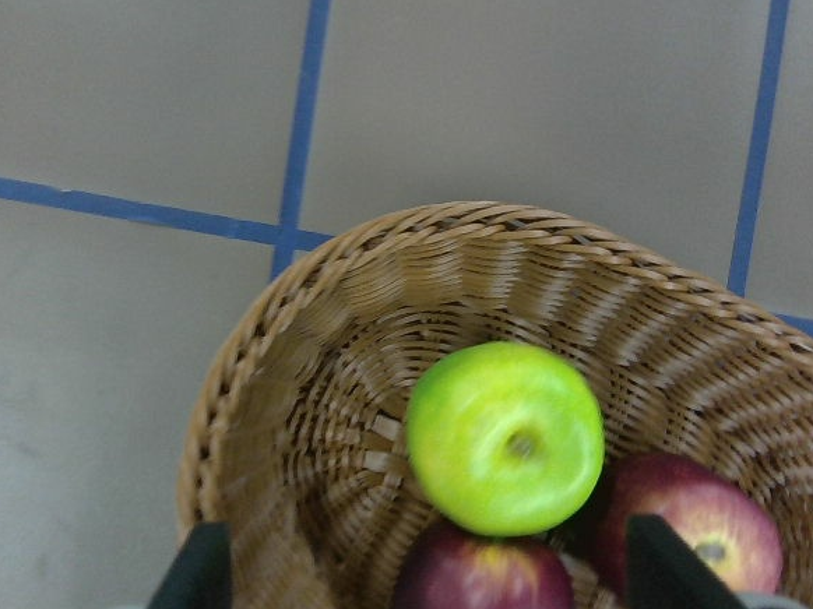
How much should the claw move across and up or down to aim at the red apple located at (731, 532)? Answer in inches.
Move the gripper 5.2 inches right and 1.9 inches down.

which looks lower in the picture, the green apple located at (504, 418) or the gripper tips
In the picture, the gripper tips appear lower than the green apple located at (504, 418).

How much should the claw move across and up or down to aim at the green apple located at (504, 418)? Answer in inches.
Move the gripper 1.5 inches right and 0.0 inches up.

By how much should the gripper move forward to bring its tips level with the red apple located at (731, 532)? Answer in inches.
Something like 3.8 inches.

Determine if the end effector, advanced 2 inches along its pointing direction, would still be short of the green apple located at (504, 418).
Yes

